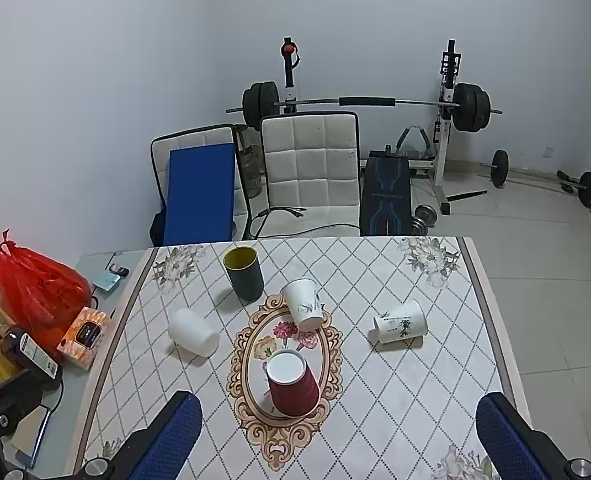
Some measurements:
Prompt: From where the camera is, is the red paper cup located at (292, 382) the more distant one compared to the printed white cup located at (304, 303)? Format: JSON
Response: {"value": false}

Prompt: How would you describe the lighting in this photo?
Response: Bright, even indoor lighting.

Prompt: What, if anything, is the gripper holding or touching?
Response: The gripper is not holding or touching anything.

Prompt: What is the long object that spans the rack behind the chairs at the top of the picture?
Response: It is a barbell loaded with black weight plates.

